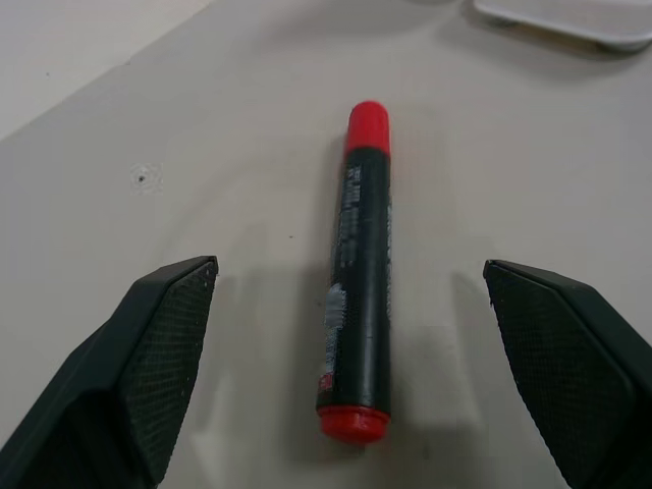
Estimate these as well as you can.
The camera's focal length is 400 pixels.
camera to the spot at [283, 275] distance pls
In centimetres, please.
Roughly 12.9 cm.

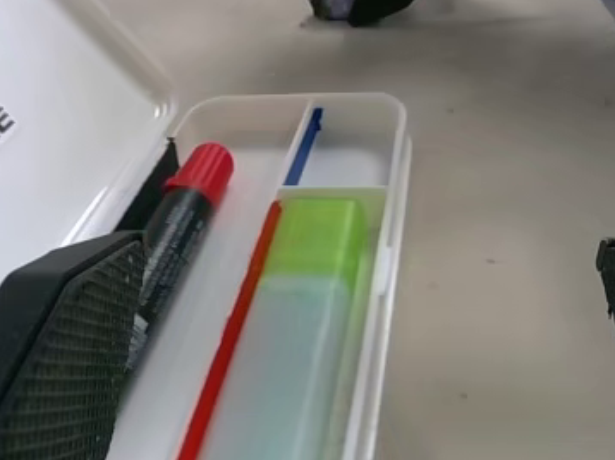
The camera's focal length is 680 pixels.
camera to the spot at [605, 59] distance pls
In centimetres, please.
Roughly 28.3 cm.

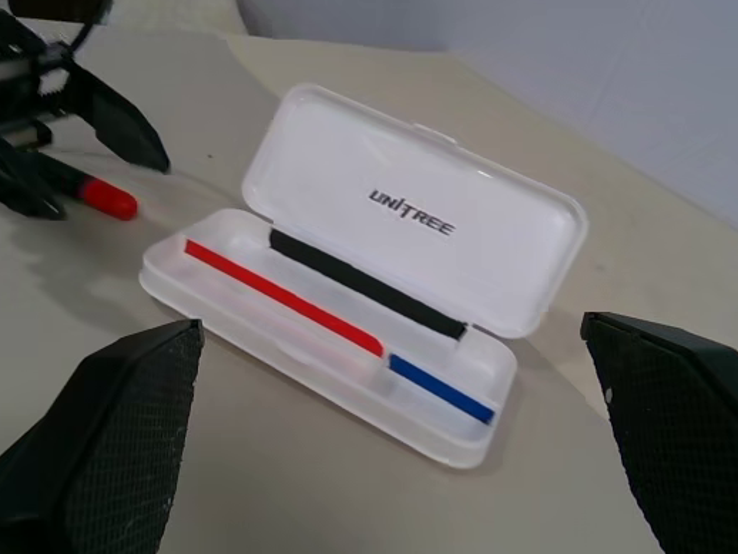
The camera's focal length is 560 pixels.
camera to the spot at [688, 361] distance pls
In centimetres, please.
Roughly 7.5 cm.

